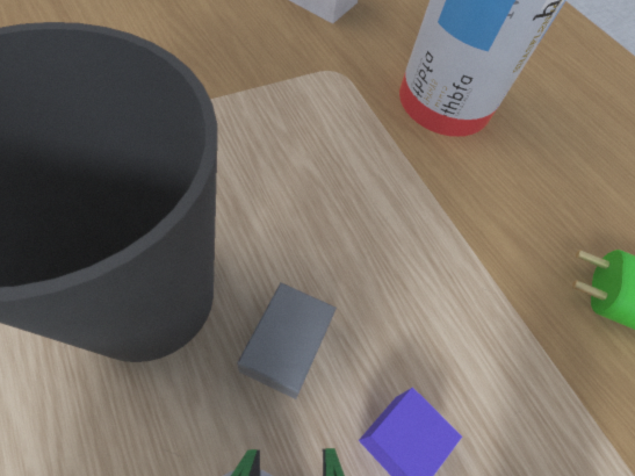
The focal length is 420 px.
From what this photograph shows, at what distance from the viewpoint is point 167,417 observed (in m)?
0.172

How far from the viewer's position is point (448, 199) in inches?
9.50

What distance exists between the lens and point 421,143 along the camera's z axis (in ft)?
0.853

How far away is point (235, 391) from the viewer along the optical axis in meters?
0.179

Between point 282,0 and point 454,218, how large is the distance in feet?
0.685

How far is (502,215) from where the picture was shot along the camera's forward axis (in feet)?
0.786

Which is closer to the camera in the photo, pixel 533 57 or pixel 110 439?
pixel 110 439

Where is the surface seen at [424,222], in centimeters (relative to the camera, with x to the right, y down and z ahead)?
(5.9, -0.9, 23.1)

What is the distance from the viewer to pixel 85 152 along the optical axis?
6.11 inches

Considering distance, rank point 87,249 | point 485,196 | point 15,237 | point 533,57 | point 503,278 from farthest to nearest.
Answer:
1. point 533,57
2. point 485,196
3. point 503,278
4. point 87,249
5. point 15,237

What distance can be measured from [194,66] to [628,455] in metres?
0.311

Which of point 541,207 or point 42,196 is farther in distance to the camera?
point 541,207

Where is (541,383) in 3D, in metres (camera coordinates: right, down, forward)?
(0.105, 0.068, 0.194)

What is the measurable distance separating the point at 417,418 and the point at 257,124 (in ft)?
0.595

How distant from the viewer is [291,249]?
0.706ft

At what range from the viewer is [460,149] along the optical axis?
0.261 m

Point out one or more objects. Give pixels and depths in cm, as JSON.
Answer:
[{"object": "cup", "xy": [84, 188], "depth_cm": 16.6}, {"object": "cube", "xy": [410, 440], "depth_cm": 15.4}, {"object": "block", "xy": [286, 340], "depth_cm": 17.3}]

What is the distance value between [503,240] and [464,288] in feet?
0.132
